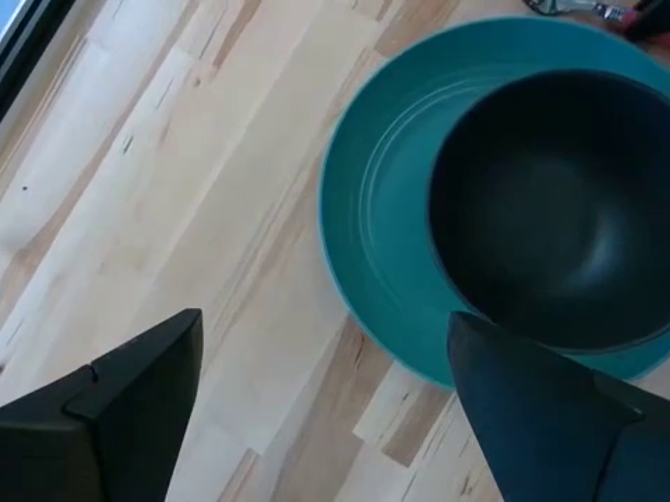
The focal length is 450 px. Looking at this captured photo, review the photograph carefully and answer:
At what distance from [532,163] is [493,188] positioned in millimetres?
29

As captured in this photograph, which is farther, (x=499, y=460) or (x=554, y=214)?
(x=554, y=214)

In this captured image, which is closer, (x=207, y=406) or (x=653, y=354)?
(x=653, y=354)

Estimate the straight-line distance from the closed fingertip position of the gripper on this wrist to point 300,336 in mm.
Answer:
220

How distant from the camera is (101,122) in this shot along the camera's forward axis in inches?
13.56

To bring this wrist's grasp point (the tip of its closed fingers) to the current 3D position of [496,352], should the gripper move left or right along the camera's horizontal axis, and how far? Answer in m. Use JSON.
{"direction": "right", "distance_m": 0.031}

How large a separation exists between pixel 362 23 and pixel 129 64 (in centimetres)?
18.7

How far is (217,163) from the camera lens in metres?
0.34

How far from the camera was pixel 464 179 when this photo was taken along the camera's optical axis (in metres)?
0.28

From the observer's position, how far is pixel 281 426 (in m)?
0.32

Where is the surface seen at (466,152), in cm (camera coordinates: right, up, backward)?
(7.6, 5.7, -27.1)

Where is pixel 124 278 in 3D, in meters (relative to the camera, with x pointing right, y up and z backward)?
(-0.161, -0.021, -0.332)

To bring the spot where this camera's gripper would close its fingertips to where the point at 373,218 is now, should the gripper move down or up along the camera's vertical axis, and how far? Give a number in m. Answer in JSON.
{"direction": "up", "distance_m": 0.043}

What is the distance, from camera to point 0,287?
13.10 inches

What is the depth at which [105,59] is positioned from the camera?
0.35 m

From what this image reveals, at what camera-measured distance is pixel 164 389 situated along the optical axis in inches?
3.06

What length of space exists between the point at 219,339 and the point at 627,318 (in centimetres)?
25.2

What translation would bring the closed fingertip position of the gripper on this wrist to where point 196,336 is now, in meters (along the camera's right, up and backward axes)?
(-0.030, 0.002, 0.015)

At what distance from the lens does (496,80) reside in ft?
1.08

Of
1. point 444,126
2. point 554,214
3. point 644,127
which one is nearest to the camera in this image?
point 644,127

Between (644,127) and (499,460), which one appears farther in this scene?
(644,127)

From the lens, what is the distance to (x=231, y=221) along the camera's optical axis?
334 millimetres

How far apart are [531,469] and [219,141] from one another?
313 mm

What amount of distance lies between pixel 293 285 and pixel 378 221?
7.6cm

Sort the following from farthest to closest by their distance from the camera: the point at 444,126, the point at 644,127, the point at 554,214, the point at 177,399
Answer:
the point at 444,126 > the point at 554,214 > the point at 644,127 > the point at 177,399

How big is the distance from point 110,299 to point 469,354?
0.31 meters

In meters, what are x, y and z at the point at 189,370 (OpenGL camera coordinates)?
(-0.030, -0.025, -0.092)
